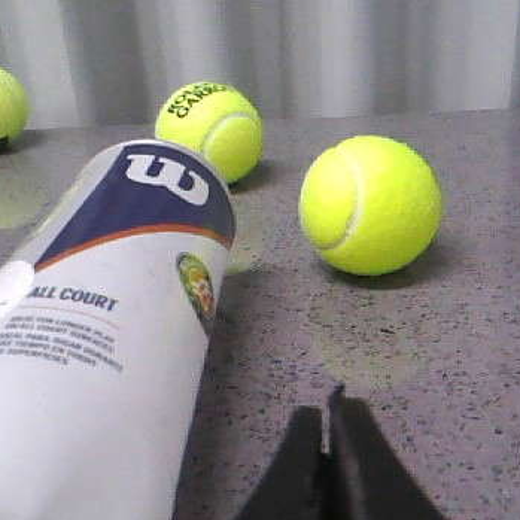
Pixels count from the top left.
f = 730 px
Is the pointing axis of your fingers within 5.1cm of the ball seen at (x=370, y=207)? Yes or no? yes
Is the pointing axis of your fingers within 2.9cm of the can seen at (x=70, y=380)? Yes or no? no
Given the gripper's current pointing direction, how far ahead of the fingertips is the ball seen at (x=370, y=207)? The ball seen at (x=370, y=207) is 8in ahead.
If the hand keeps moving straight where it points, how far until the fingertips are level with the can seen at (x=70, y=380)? 2in in the pointing direction.
